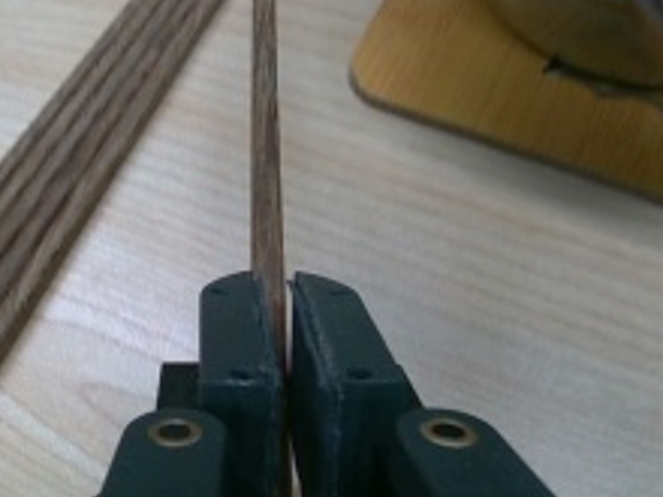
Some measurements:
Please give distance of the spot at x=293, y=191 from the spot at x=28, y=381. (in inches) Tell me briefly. Close to 3.0 inches.
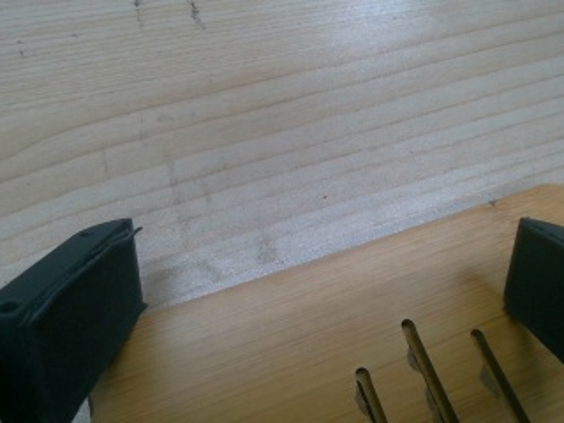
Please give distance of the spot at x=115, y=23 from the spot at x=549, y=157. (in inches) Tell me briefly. Close to 6.4 inches.
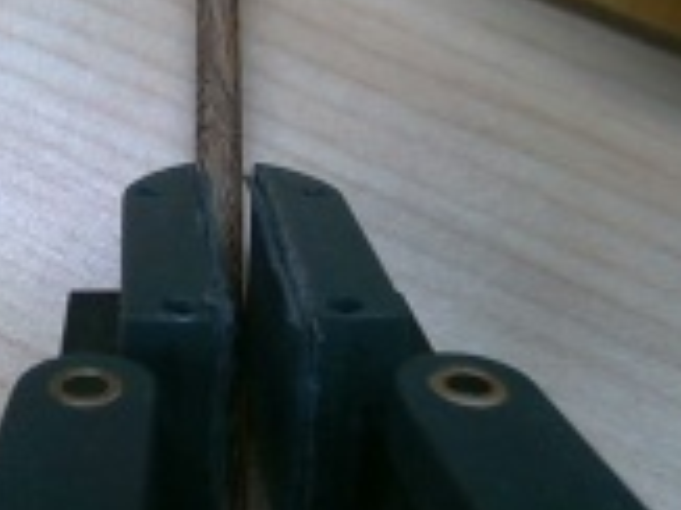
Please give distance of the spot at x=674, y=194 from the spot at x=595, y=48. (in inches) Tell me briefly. Close to 0.9 inches.
